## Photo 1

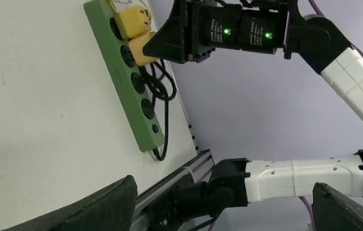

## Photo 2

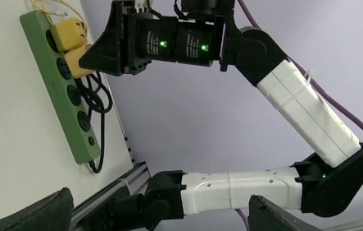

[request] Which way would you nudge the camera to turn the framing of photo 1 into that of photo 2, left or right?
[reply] right
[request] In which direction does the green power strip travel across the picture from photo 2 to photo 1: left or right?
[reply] right
